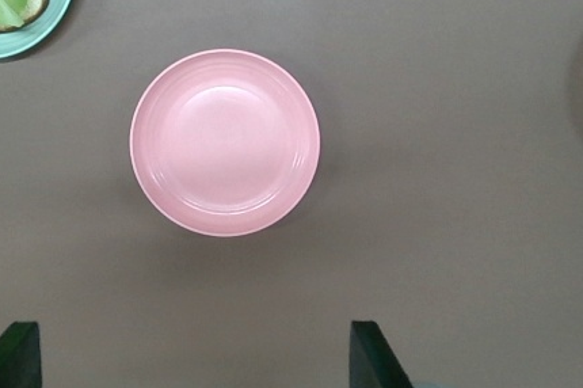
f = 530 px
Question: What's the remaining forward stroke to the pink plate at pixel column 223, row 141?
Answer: roughly 16.1 inches

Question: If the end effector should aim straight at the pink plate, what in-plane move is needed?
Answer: right by 0.1 inches, up by 0.7 inches

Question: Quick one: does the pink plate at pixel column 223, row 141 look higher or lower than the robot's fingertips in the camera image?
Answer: higher

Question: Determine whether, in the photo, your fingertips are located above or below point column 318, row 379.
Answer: above

